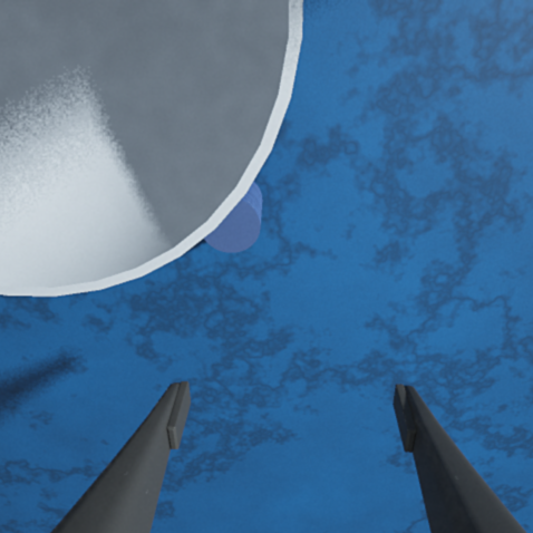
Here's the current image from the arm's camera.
How much must you move, and which ways, to put your fingers on the cylinder at <239, 224>?
-> Left: 1.9 cm, up: 1.3 cm, forward: 7.0 cm
What translation of the gripper, in its own frame, lands the fingertips on the spot at pixel <510, 473>?
A: left: 12.4 cm, down: 15.4 cm, forward: 10.4 cm B: left: 12.4 cm, up: 15.4 cm, forward: 10.4 cm C: right: 12.4 cm, down: 15.4 cm, forward: 10.4 cm D: right: 12.4 cm, up: 15.4 cm, forward: 10.4 cm
-> C
Please say if the spot at pixel <468, 148> is on the left or right of the tool.
A: right B: left
-> A
From what the wrist cam shows, up or down to be dead-on the spot at pixel <468, 148>?
A: up B: down
-> A
Moving forward 14 cm along where it's aimed, does the hand stay short of the spot at pixel <468, 148>?
A: Yes B: No
-> B
